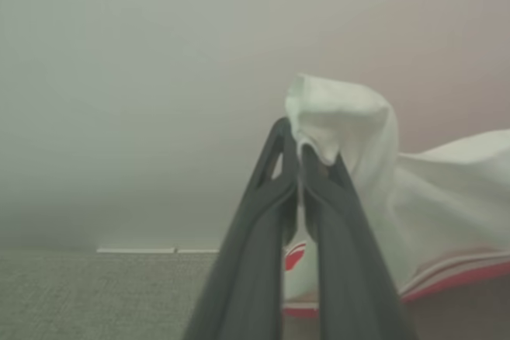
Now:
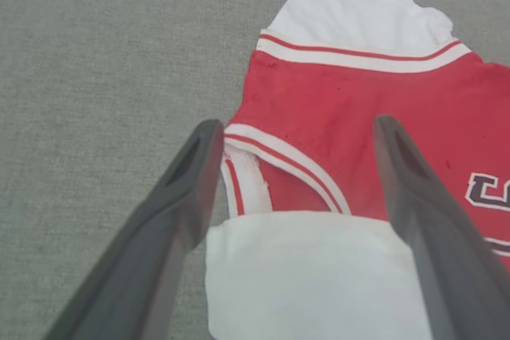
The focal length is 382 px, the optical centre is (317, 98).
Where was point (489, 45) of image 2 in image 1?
out of view
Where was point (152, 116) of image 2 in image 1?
out of view
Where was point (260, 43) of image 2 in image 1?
out of view
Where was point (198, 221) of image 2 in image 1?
on the gripper
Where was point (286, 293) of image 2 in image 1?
out of view
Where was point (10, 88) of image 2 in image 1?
out of view
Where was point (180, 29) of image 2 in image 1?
out of view
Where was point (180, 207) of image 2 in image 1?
on the gripper
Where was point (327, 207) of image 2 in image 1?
out of view
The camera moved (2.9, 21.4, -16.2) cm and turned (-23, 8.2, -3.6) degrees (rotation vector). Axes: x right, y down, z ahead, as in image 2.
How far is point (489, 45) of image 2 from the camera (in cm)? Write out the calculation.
Match in image 1: out of view, so can't triangulate
Depth ≈ 33.9 cm
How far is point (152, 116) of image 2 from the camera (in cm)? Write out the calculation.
Match in image 1: out of view, so can't triangulate
Depth ≈ 22.9 cm
